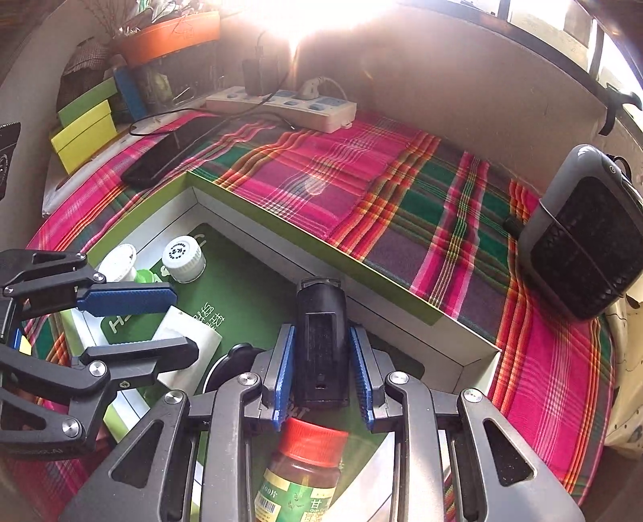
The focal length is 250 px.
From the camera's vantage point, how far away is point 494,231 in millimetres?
194

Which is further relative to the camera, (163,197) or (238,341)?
(163,197)

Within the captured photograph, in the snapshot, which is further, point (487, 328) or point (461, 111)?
point (461, 111)

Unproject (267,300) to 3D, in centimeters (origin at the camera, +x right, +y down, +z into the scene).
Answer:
(-3.2, 1.9, 14.5)

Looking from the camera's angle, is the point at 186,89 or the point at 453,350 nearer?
the point at 453,350

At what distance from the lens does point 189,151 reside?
0.805 ft

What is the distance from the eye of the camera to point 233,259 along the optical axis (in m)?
0.161

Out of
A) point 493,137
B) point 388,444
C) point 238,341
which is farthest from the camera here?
point 493,137

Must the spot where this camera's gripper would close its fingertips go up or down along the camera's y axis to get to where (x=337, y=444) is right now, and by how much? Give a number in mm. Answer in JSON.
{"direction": "down", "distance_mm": 32}

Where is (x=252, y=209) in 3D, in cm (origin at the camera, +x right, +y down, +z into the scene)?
(-4.1, -3.7, 14.5)

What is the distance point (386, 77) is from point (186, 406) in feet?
1.349

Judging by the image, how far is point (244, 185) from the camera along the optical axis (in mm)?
208

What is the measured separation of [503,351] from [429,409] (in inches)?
4.56

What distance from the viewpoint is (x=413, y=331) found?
0.408 feet

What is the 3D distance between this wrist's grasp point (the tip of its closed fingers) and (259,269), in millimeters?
61

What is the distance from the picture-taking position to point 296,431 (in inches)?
3.43

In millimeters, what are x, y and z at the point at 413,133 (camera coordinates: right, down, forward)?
(131, -190, 292)

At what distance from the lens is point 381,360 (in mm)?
92

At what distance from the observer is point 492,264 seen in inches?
6.64

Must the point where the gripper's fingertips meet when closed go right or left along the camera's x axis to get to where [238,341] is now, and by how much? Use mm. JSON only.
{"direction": "left", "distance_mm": 47}

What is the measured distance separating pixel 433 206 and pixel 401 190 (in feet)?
0.109

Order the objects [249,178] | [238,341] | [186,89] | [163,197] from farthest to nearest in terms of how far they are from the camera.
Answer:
[186,89]
[249,178]
[163,197]
[238,341]

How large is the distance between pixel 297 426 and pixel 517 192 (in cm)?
34.9

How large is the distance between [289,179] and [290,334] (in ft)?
0.498

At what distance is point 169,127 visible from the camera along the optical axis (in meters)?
0.318

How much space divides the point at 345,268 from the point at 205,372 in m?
0.095

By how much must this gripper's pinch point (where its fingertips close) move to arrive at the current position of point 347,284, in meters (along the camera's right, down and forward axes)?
(0.014, -0.028, 0.005)
